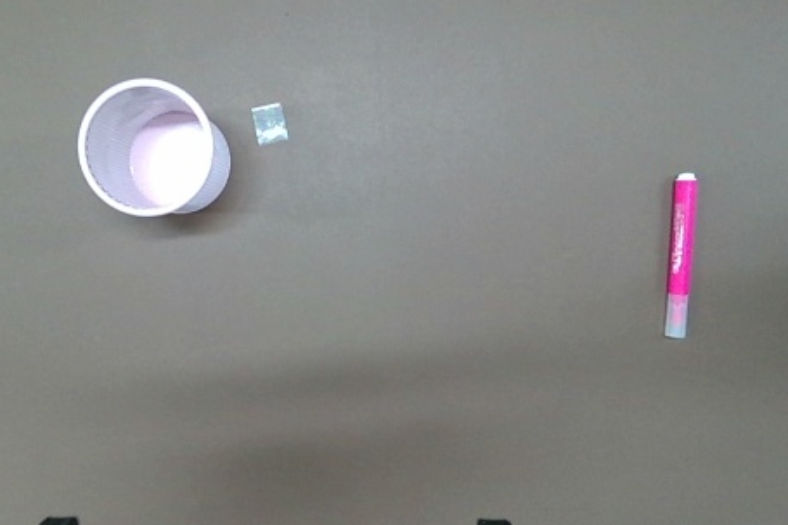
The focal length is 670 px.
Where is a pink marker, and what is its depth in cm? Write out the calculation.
Location: (681, 257)
Endpoints: (674, 336), (687, 174)
Apparent span = √((687 − 674)² + (336 − 174)²) = 163 px
Real span ≈ 13.0 cm
Depth = focal length × real span ÷ apparent span = 670 × 13.0 ÷ 163 = 53.4 cm
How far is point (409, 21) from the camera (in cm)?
52.2
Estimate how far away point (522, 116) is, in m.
0.53
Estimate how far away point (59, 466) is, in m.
0.56
